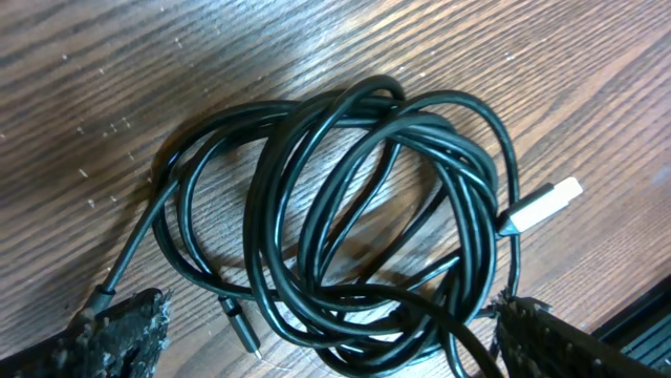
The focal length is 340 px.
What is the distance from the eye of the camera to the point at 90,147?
0.111m

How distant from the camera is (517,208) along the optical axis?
13.3 centimetres

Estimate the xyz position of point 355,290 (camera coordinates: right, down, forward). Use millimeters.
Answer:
(8, 39, 133)

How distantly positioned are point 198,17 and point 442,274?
0.156 m

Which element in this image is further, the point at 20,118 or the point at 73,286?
the point at 73,286

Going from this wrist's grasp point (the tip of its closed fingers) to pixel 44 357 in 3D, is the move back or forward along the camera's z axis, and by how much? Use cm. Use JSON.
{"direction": "back", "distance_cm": 3.7}

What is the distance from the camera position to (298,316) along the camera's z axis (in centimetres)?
11.6

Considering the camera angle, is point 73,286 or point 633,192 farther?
point 633,192

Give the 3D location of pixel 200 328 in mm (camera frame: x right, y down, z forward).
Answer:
(-60, 61, 150)

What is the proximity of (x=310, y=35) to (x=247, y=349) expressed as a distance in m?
0.134

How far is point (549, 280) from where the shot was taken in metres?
0.221

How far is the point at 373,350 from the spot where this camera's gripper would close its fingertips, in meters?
0.051

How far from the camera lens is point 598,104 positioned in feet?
0.580

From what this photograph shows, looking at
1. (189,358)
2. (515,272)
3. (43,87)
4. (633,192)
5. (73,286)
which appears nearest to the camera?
(43,87)

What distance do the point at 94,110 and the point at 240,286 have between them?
0.081 metres

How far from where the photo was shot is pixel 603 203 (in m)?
0.209

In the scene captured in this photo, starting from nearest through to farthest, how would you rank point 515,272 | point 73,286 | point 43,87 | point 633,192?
1. point 43,87
2. point 73,286
3. point 515,272
4. point 633,192

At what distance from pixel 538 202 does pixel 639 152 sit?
5.05 inches

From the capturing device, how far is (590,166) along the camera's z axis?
0.632ft

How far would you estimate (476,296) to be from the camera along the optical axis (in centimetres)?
13.2

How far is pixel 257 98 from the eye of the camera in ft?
0.400

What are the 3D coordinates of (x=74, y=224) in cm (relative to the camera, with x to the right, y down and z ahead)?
(-9.1, 1.2, 11.8)

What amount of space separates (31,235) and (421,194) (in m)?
0.152

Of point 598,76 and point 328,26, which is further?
point 598,76

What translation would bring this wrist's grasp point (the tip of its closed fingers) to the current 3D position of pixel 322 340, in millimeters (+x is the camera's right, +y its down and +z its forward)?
(-4, 20, 25)

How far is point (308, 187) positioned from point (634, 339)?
0.914 feet

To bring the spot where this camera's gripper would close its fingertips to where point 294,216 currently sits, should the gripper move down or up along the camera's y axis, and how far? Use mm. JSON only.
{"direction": "up", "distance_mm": 22}
